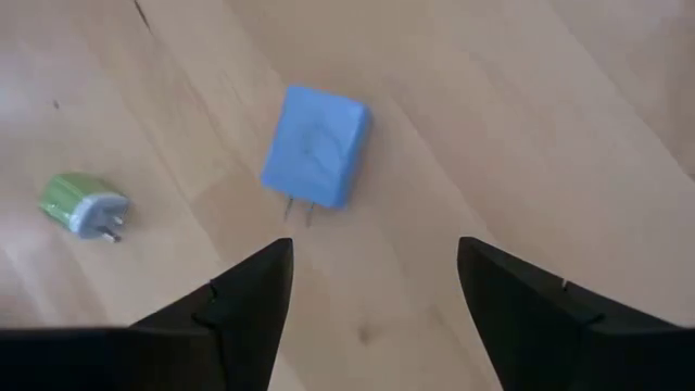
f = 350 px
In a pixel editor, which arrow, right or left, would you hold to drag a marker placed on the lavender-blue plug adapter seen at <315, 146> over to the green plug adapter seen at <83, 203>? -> Left.
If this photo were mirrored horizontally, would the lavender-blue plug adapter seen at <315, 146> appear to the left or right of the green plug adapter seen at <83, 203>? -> Left.
